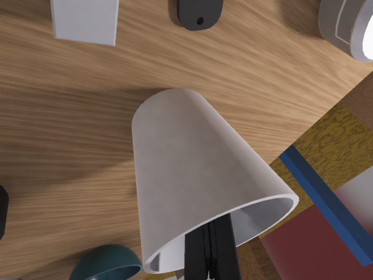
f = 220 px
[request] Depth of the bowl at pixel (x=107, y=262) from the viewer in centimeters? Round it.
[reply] ~27 cm
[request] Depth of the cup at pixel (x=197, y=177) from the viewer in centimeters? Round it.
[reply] ~9 cm
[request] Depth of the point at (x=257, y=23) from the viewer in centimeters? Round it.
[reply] ~13 cm
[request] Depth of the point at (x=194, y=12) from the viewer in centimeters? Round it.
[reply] ~11 cm
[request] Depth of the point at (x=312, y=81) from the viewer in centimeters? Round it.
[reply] ~20 cm
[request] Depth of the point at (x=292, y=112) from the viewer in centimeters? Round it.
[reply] ~23 cm
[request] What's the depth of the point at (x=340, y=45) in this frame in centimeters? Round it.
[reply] ~14 cm
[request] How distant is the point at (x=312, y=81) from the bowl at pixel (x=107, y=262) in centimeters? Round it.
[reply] ~30 cm
